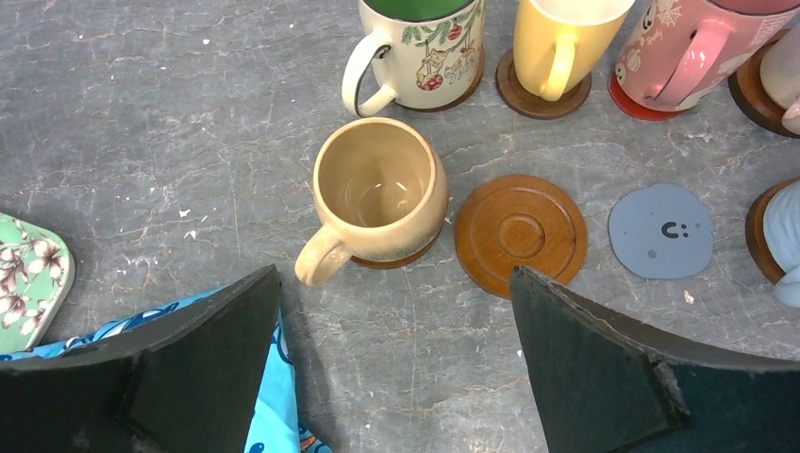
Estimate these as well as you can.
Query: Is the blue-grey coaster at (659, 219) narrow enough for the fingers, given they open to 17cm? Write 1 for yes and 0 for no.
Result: 1
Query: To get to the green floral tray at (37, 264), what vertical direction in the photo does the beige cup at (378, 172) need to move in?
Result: Down
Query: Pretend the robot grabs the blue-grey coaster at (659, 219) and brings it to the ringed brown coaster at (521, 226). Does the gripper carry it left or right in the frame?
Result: Left
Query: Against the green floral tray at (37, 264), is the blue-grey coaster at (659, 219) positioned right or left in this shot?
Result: Right
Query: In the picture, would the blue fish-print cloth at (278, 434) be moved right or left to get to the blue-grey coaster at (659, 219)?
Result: Right
